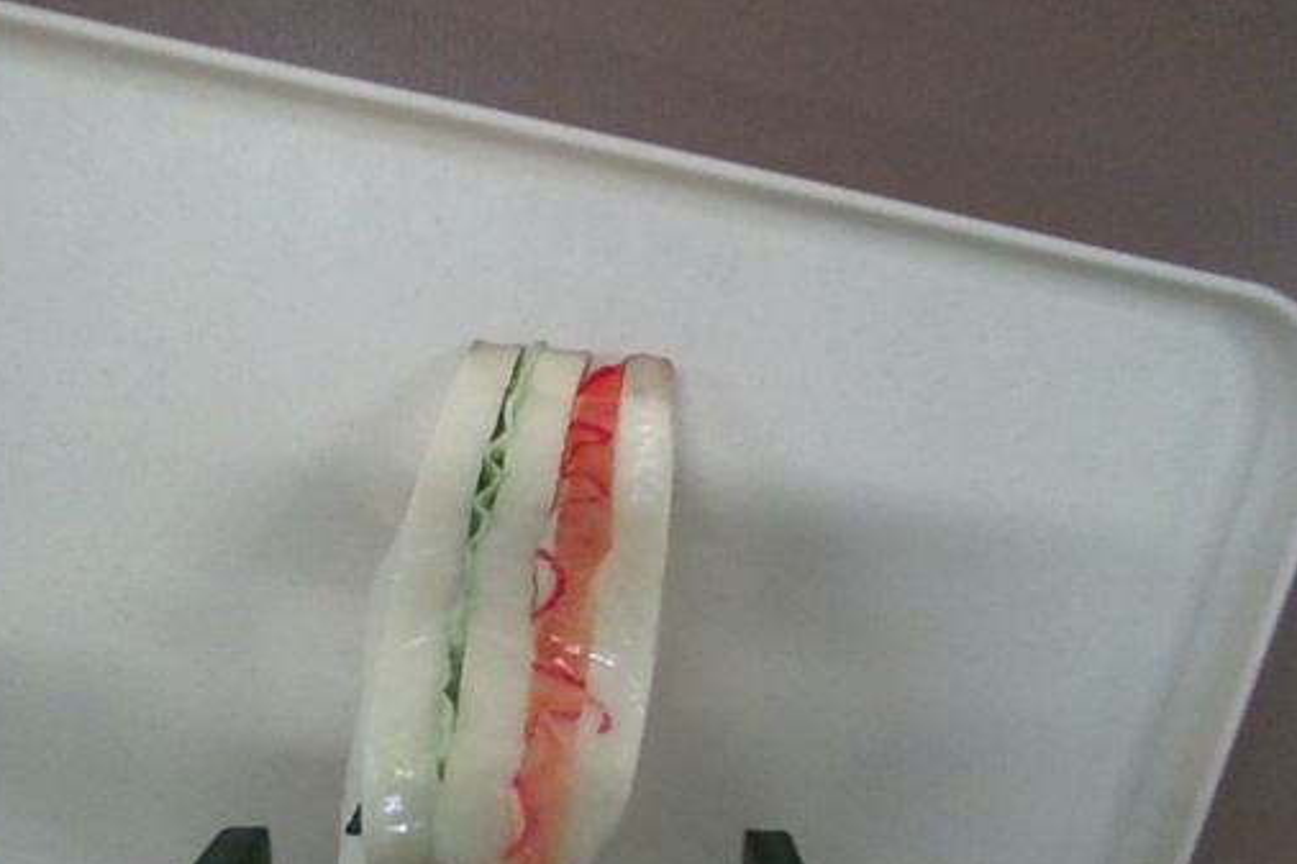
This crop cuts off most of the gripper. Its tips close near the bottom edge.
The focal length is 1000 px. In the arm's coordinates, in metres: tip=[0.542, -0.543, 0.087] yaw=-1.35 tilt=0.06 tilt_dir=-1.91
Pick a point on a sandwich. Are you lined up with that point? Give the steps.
Sandwich: pixel (513, 711)
Where the gripper would land: (512, 859)
Gap right in the picture ≈ 0.001 m
Gap up in the picture ≈ 0.026 m
Picture right, in the arm's axes = (cos(yaw), sin(yaw)) = (cos(-1.35), sin(-1.35)) = (0.219, -0.976)
Picture up, in the arm's axes = (-sin(yaw), cos(yaw)) = (0.976, 0.219)
Move = gap right × picture right + gap up × picture up = 0.001 × (0.219, -0.976) + 0.026 × (0.976, 0.219) = (0.026, 0.005) m
Target = tip + move = (0.542, -0.543) + (0.026, 0.005) = (0.568, -0.538) m
Length of the move = √(0.026² + 0.005²) = 0.026 m
Lined up (within 0.02 m)? 0.026 ≥ 0.02, so no
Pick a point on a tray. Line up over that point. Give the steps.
Tray: pixel (67, 378)
Where the gripper would land: (512, 859)
Gap right in the picture ≈ -0.098 m
Gap up in the picture ≈ 0.076 m
Picture right, in the arm's axes = (cos(yaw), sin(yaw)) = (cos(-1.35), sin(-1.35)) = (0.219, -0.976)
Picture up, in the arm's axes = (-sin(yaw), cos(yaw)) = (0.976, 0.219)
Move = gap right × picture right + gap up × picture up = -0.098 × (0.219, -0.976) + 0.076 × (0.976, 0.219) = (0.053, 0.112) m
Target = tip + move = (0.542, -0.543) + (0.053, 0.112) = (0.595, -0.431) m
Length of the move = √(0.053² + 0.112²) = 0.124 m
Already lined up (within 0.02 m)? 0.124 ≥ 0.02, so no
